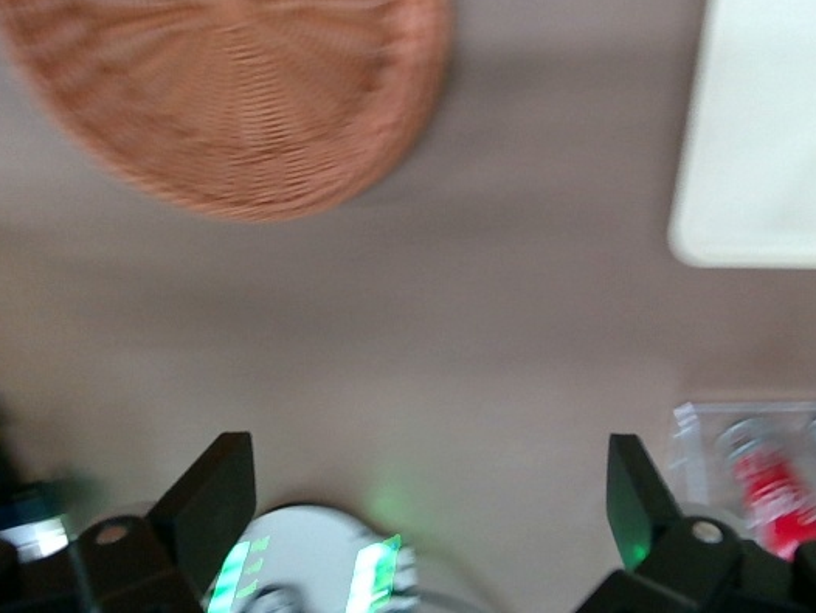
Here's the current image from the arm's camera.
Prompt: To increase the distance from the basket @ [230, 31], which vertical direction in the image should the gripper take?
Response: down

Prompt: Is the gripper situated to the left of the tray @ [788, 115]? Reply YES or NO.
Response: YES

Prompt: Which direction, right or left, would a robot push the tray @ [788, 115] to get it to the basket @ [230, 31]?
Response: left

